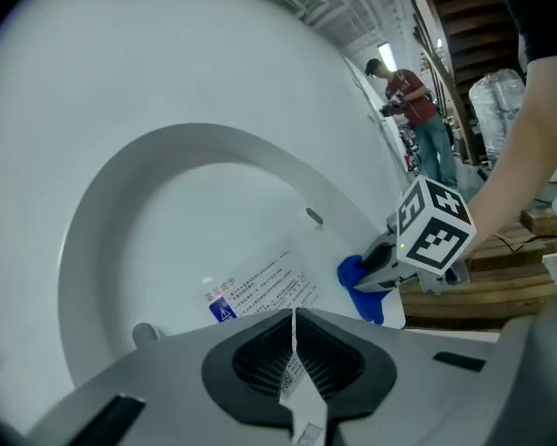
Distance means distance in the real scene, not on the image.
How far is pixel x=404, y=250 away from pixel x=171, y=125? 289 mm
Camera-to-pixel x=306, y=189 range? 278 mm
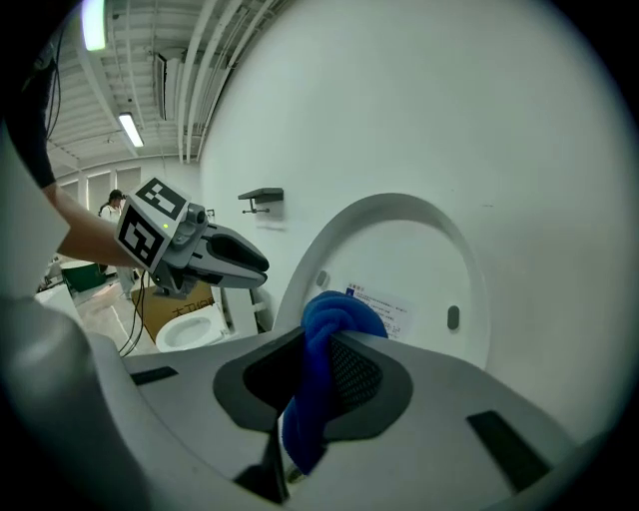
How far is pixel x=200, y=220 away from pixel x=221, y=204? 1627 mm
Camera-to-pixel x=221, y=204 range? 1429 mm
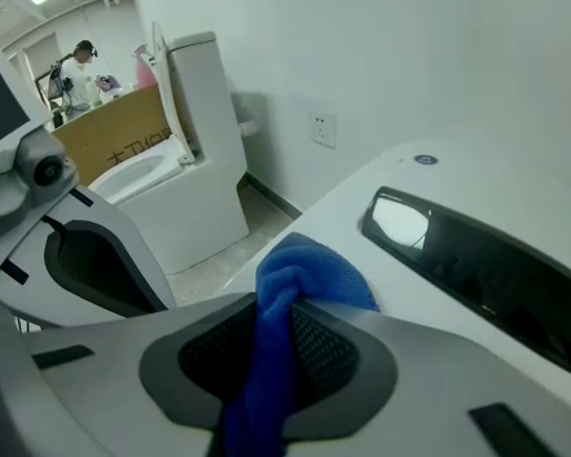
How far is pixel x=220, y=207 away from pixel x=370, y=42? 617 mm
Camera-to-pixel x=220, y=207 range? 655 mm
